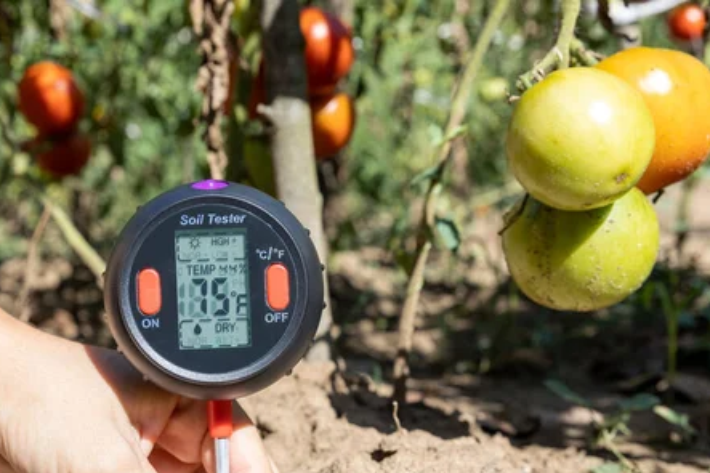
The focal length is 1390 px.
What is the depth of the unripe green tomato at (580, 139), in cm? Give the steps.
Opposite edges: (506, 139), (655, 139)
Physical span ≈ 4.8 cm
Span in pixels = 655 - 506 = 149 px
Distance from the camera = focal length · physical span / span in pixels = 1390 · 4.8 / 149 = 44.8 cm
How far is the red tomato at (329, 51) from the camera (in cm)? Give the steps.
Opposite edges: (315, 6), (327, 94)
Physical span ≈ 4.4 cm
Span in pixels = √((327 - 315)² + (94 - 6)²) = 89 px
Distance from the camera = focal length · physical span / span in pixels = 1390 · 4.4 / 89 = 68.7 cm
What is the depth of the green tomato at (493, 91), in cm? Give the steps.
Opposite edges: (478, 89), (508, 89)
Physical span ≈ 3.0 cm
Span in pixels = 508 - 478 = 30 px
Distance from the camera = focal length · physical span / span in pixels = 1390 · 3.0 / 30 = 139.0 cm
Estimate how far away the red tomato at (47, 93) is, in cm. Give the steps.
Opposite edges: (50, 60), (50, 135)
Physical span ≈ 4.6 cm
Span in pixels = 135 - 60 = 75 px
Distance from the camera = focal length · physical span / span in pixels = 1390 · 4.6 / 75 = 85.3 cm
